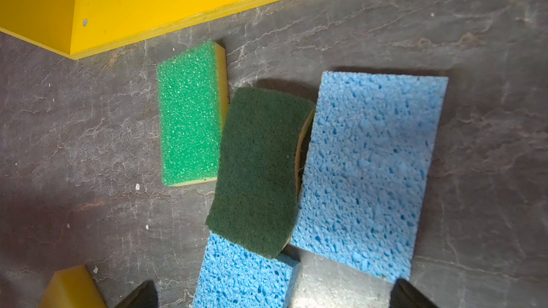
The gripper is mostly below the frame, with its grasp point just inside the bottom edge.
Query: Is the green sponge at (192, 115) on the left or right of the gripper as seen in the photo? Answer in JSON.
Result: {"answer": "left"}
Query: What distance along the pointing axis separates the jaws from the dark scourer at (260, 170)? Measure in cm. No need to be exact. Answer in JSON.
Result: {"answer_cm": 9}
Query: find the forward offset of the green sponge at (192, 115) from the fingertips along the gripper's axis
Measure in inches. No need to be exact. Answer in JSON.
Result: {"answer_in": 6}
